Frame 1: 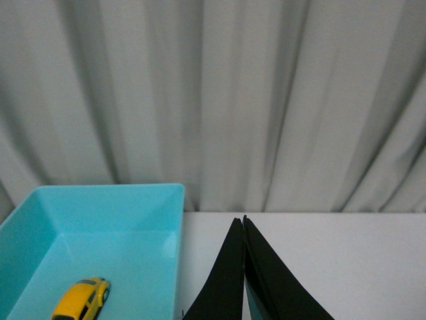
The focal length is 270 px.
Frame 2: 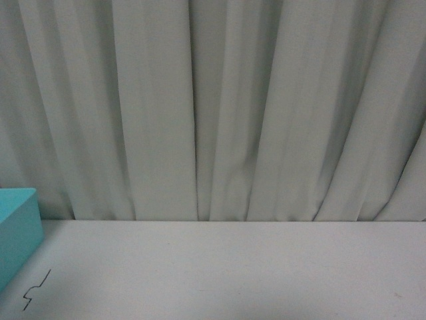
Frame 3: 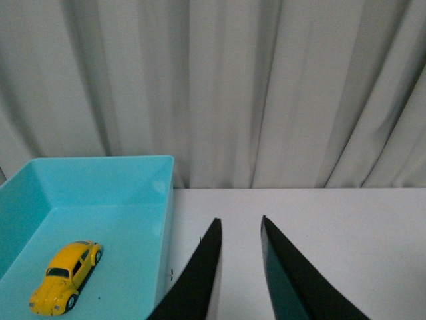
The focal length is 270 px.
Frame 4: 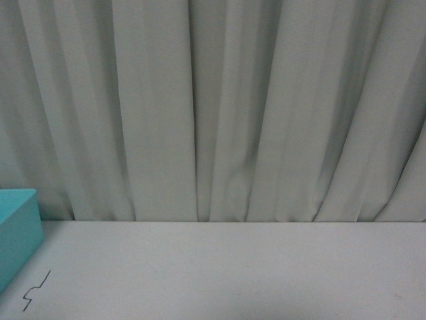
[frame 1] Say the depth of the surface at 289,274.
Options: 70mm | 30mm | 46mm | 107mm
70mm
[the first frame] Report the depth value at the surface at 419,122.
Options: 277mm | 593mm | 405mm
405mm
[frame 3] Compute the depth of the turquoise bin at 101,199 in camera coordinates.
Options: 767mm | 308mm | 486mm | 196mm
486mm
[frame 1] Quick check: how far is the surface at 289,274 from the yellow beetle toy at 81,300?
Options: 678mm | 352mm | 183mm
352mm
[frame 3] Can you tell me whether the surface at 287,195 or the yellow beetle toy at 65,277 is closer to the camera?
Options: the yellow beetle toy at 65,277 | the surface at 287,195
the yellow beetle toy at 65,277
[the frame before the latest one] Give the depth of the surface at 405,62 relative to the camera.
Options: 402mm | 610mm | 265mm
402mm
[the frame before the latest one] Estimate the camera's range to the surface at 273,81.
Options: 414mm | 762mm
414mm
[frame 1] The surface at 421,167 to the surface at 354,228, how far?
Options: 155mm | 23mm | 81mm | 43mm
155mm
